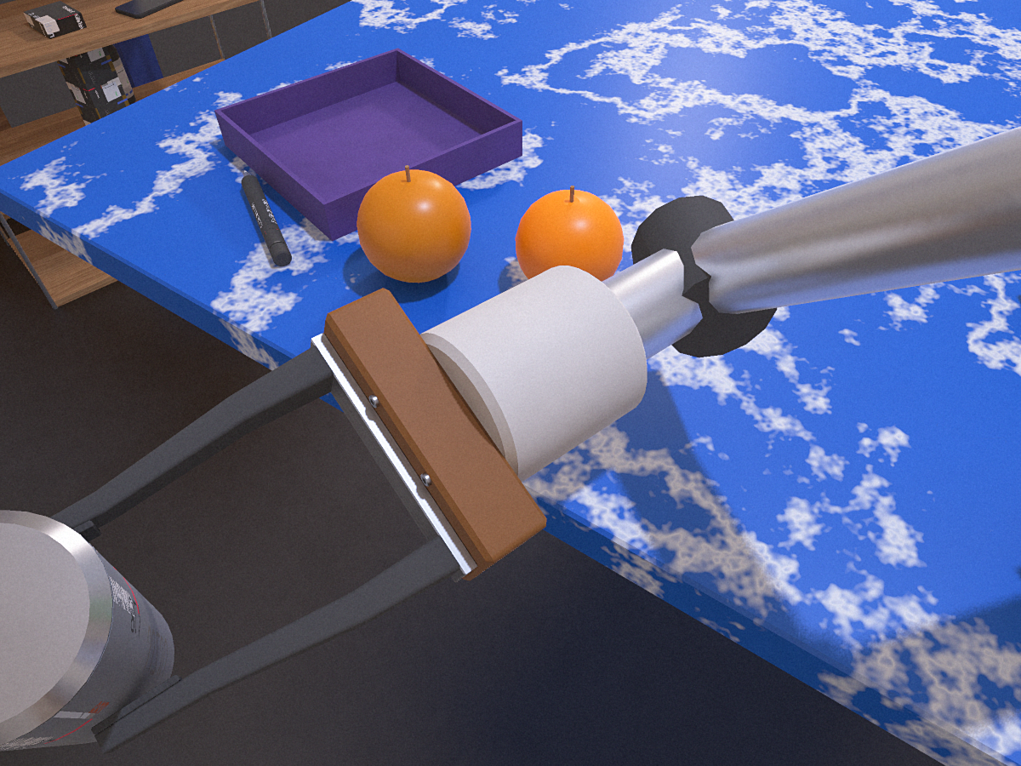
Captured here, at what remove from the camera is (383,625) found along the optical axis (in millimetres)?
1109

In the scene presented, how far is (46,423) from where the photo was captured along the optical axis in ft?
4.537

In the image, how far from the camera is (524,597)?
3.729 feet

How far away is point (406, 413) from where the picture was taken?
0.875 ft

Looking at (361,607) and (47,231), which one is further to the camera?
(47,231)

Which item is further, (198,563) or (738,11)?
(198,563)

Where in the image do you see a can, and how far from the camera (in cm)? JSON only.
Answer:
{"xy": [69, 636], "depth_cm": 17.2}

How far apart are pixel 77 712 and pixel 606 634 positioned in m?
0.985

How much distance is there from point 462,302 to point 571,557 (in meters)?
0.778

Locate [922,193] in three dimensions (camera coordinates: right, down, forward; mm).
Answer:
(123, -57, 226)

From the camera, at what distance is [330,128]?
0.634m

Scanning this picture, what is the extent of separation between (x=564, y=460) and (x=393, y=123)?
1.230 ft

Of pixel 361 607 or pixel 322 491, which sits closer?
pixel 361 607

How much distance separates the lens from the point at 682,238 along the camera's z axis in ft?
1.112

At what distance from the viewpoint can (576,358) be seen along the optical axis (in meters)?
0.279

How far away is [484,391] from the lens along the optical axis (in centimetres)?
26.4

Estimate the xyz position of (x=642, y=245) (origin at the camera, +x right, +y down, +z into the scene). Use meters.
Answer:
(0.063, -0.065, 0.359)
